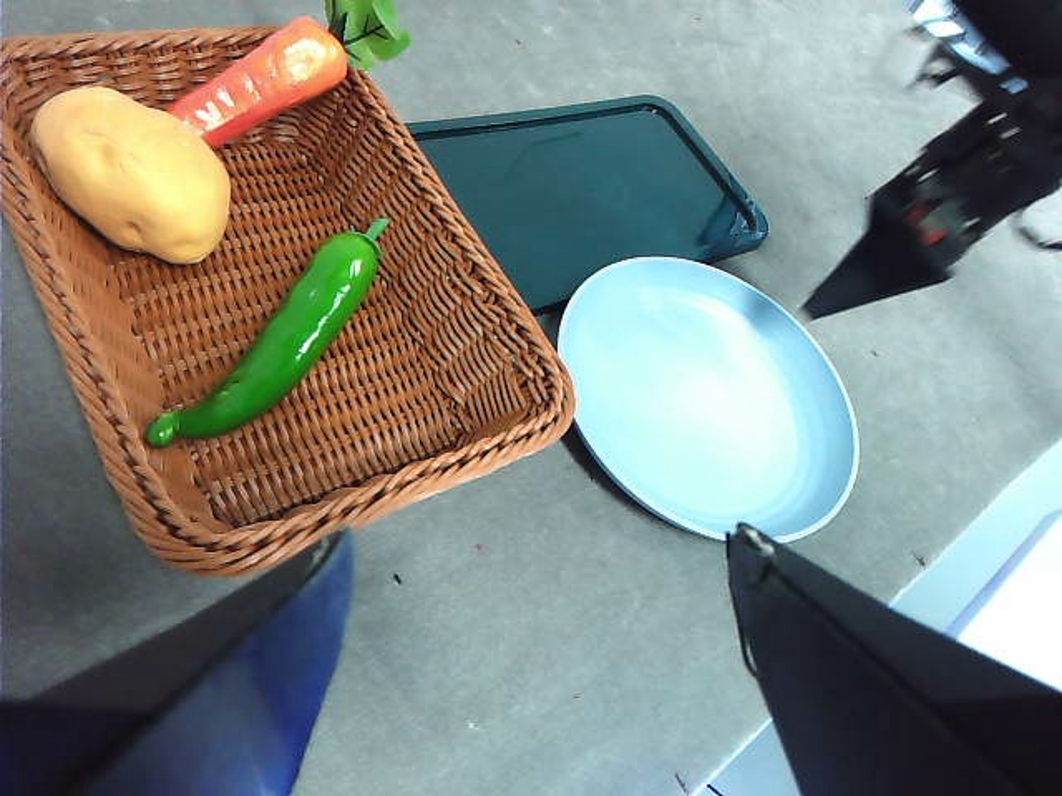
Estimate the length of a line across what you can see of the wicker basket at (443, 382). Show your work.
Real size ~ 19.9 cm
Opposite edges: (56, 337), (435, 175)
Size in pixels = sqrt((435 - 56)**2 + (337 - 175)**2) = 412 px
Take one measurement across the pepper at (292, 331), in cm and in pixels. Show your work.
Real size ~ 13.2 cm
Opposite edges: (191, 437), (378, 243)
Size in pixels = sqrt((378 - 191)**2 + (437 - 243)**2) = 269 px
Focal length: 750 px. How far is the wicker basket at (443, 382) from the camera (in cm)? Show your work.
Distance = focal length * real size / size in pixels = 750 * 19.9 / 412 = 36.2 cm
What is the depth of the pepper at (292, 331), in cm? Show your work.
Distance = focal length * real size / size in pixels = 750 * 13.2 / 269 = 36.8 cm
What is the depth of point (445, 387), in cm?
39.6
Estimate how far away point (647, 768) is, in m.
0.341
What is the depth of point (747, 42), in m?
0.738
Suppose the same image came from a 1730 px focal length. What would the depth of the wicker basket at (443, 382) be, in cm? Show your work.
Distance = focal length * real size / size in pixels = 1730 * 19.9 / 412 = 83.6 cm
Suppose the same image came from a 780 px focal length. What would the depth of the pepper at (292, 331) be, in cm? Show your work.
Distance = focal length * real size / size in pixels = 780 * 13.2 / 269 = 38.3 cm
